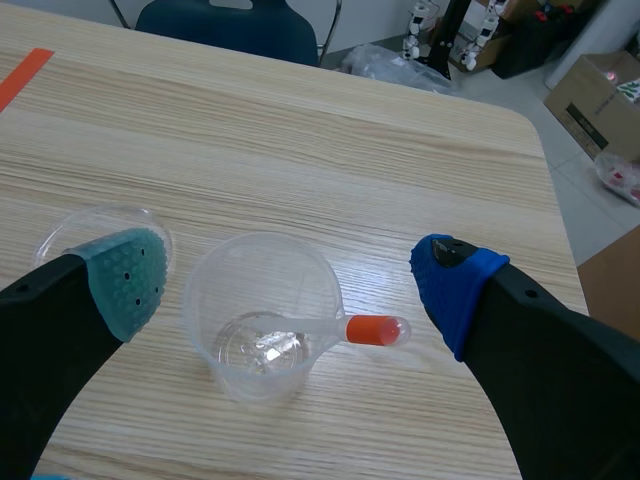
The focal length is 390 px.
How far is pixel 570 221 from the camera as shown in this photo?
54.74 inches

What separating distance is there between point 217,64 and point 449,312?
1.322 feet

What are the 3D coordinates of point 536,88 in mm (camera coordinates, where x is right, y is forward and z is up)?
(979, 1803, 697)

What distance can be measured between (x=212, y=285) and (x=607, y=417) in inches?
7.04

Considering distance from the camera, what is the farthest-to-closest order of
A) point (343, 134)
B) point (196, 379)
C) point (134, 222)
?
point (343, 134)
point (134, 222)
point (196, 379)

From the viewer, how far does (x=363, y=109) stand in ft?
1.369

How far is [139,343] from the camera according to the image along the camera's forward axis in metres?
0.257

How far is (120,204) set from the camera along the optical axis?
12.18 inches

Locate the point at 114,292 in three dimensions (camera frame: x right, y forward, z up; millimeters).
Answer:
(-56, 103, -14)

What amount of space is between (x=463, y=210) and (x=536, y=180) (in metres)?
0.104

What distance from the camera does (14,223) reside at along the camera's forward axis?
0.942 feet

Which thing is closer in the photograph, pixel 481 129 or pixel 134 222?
pixel 134 222

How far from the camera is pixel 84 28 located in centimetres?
41.8

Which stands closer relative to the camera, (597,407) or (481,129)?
(597,407)

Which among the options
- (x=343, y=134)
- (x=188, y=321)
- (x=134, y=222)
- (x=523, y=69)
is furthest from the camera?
(x=523, y=69)

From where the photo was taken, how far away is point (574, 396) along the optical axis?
0.232 ft

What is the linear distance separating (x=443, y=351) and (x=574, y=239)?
1318 millimetres

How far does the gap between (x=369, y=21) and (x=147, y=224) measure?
1543mm

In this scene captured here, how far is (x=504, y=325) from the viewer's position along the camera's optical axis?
0.089 metres

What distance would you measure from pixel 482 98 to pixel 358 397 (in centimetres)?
172.9

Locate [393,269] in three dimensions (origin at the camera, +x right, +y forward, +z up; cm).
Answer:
(5.4, 31.8, -2.6)

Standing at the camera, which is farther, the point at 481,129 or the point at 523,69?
the point at 523,69

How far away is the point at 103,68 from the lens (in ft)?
1.276
